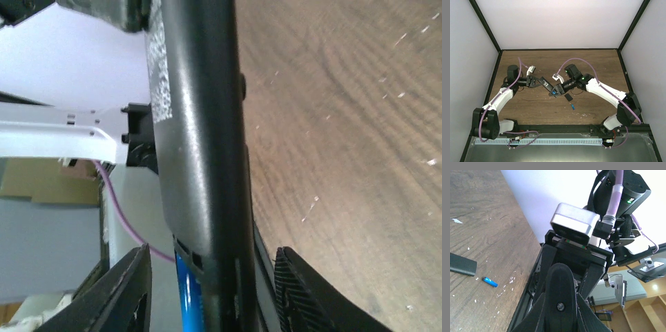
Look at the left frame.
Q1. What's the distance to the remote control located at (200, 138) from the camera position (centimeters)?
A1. 4.8 centimeters.

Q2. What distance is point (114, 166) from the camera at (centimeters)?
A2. 84.6 centimeters.

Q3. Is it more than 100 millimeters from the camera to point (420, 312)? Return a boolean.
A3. True

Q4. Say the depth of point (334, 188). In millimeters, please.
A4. 283 millimeters.

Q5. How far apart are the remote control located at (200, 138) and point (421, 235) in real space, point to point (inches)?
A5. 9.8 inches.

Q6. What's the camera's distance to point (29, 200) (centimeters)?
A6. 307.3 centimeters.

